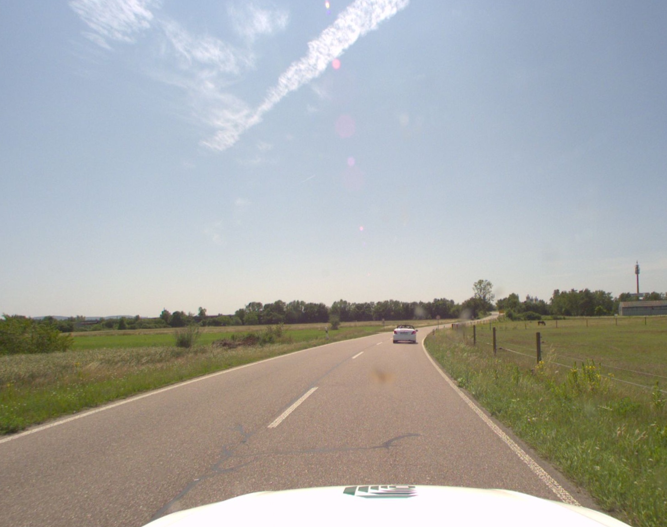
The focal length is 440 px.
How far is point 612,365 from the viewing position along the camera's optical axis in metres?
17.5

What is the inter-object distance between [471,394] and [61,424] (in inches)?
276

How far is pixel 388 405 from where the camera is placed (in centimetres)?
759

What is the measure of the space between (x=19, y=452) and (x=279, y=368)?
9.08 m

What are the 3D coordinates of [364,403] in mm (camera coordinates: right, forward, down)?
(604, 7950, 2574)

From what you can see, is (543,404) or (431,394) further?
(431,394)

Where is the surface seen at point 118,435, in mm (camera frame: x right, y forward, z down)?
(-2890, 6040, 2317)

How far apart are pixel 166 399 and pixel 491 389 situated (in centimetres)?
619

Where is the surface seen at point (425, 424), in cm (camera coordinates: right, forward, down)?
(136, 611, 230)

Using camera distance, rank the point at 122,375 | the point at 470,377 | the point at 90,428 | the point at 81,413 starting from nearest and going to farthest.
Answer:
the point at 90,428
the point at 81,413
the point at 470,377
the point at 122,375

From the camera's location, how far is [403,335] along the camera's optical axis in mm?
30961

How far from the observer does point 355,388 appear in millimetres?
9887

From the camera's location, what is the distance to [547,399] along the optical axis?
22.5ft

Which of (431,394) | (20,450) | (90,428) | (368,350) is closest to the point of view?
(20,450)

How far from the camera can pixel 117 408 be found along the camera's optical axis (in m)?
7.88

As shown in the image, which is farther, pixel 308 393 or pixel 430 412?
pixel 308 393

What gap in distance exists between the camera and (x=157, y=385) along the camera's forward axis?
10.3 meters

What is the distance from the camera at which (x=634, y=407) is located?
6547 millimetres

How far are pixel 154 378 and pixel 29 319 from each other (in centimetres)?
3233

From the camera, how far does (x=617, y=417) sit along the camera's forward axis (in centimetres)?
609

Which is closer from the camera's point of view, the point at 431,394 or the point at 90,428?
the point at 90,428

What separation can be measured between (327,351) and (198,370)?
9.84 metres

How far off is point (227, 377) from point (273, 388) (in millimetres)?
2738
